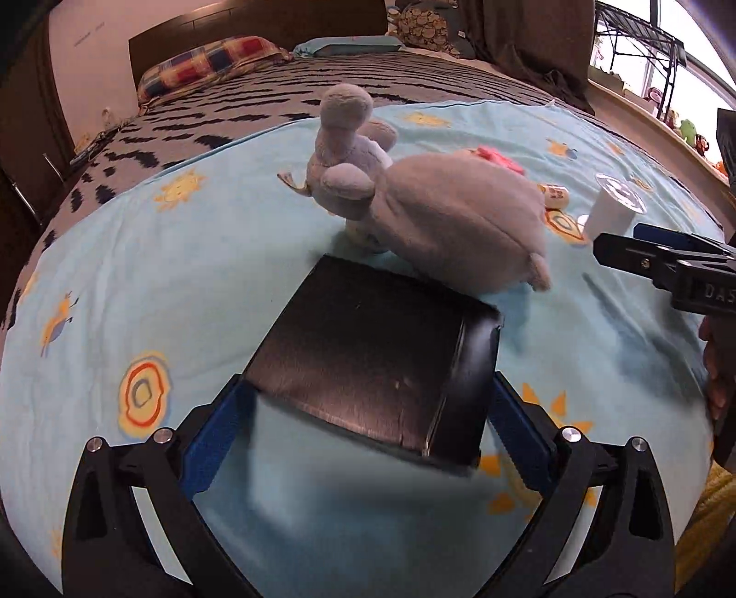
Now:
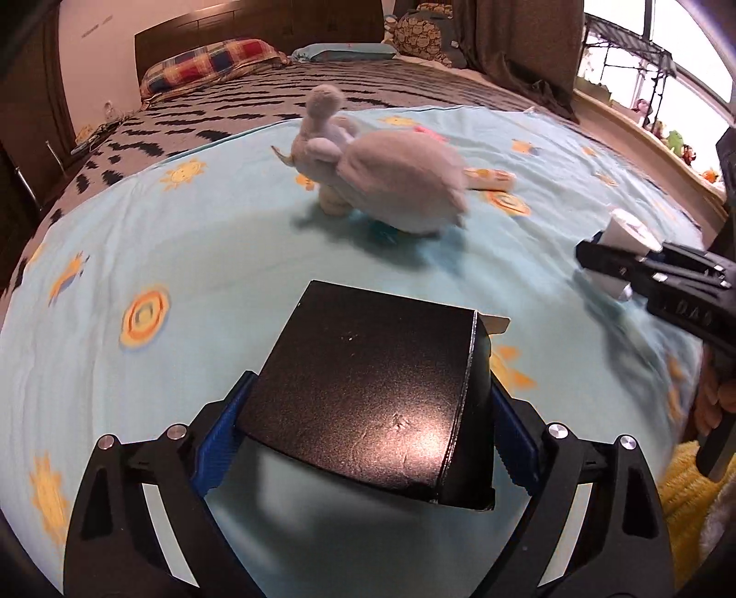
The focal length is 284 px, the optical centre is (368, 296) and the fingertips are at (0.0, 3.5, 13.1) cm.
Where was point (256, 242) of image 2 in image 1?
[270, 289]
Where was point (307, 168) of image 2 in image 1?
[328, 201]
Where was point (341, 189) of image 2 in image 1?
[375, 231]
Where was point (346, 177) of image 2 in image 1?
[383, 224]
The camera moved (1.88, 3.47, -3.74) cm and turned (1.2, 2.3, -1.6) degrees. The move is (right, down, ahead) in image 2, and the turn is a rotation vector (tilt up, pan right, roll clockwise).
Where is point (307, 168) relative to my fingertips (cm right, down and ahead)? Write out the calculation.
Same point in image 1: (328, 201)
Lens distortion: too large to triangulate
Estimated depth ≈ 15.2 cm
Right of the camera ≈ -3.6 cm
Down from the camera ≈ -7.5 cm
From the fingertips = (right, down, depth) - fingertips = (-3.6, -7.5, 15.2) - (0.0, 3.5, 13.1) = (-3.6, -11.0, 2.1) cm
Between the fingers? no
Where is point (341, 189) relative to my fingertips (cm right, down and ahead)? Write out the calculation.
Same point in image 1: (375, 231)
Lens distortion: too large to triangulate
Estimated depth ≈ 14.7 cm
Right of the camera ≈ -1.5 cm
Down from the camera ≈ -5.9 cm
From the fingertips = (right, down, depth) - fingertips = (-1.5, -5.9, 14.7) - (0.0, 3.5, 13.1) = (-1.5, -9.4, 1.6) cm
Between the fingers? no
